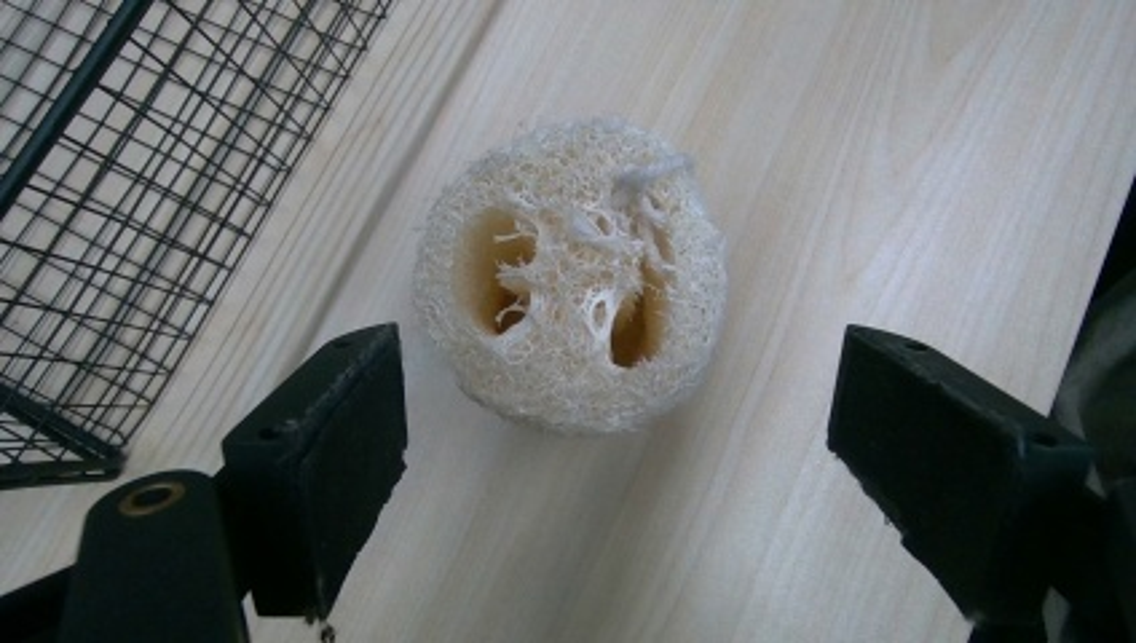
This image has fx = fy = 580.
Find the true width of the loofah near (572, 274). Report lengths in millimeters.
around 59 millimeters
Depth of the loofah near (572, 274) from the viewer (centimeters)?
around 11.1 centimeters
